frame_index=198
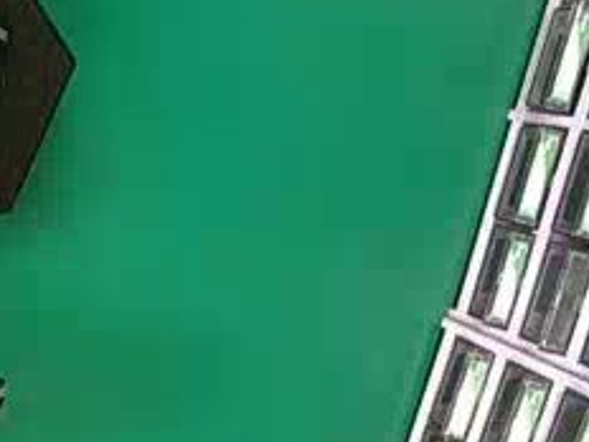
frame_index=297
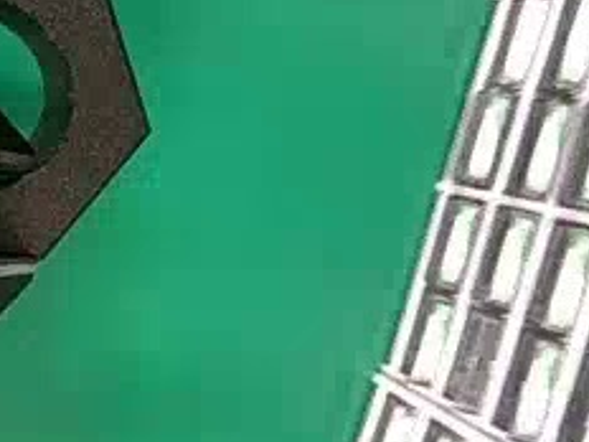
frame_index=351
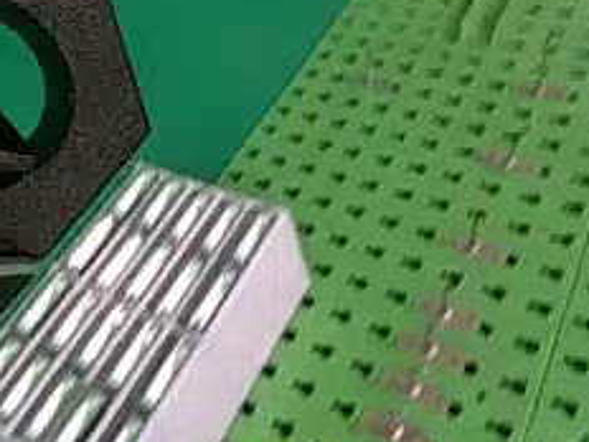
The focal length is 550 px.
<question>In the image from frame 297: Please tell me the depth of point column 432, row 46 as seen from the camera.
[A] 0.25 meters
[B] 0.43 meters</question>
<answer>B</answer>
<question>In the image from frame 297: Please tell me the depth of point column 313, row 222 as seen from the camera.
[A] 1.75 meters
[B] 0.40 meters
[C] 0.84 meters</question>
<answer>B</answer>
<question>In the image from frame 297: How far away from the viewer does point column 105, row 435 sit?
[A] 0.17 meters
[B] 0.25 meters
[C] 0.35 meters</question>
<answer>C</answer>
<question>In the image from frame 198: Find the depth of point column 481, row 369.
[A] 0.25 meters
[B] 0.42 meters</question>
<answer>B</answer>
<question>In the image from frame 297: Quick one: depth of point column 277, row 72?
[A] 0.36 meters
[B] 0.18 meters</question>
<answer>A</answer>
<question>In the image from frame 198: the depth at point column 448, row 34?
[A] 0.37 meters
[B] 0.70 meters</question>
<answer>A</answer>
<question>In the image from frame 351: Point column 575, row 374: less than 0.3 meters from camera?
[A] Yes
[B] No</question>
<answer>B</answer>
